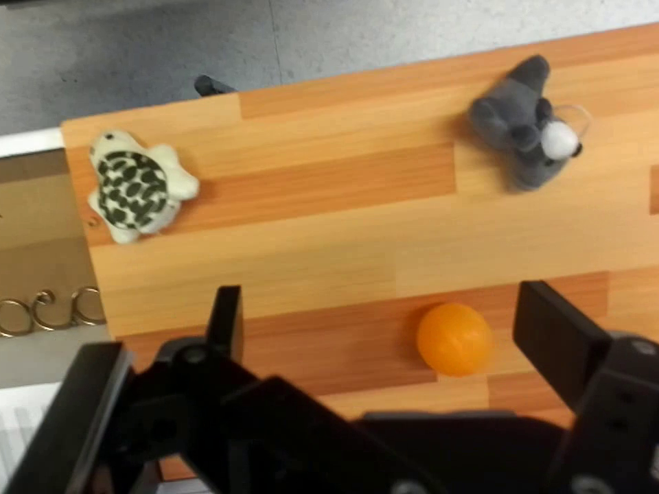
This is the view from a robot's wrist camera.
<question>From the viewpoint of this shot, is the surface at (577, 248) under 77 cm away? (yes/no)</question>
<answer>Yes.</answer>
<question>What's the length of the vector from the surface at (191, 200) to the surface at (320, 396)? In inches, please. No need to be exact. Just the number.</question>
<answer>6</answer>
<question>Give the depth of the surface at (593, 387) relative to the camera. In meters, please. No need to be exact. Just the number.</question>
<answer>0.10</answer>
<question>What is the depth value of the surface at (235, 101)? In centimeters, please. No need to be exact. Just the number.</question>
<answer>29</answer>
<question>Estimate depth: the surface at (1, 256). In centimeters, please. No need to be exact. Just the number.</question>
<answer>40</answer>
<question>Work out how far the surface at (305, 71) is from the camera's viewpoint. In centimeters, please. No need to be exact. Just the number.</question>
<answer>87</answer>
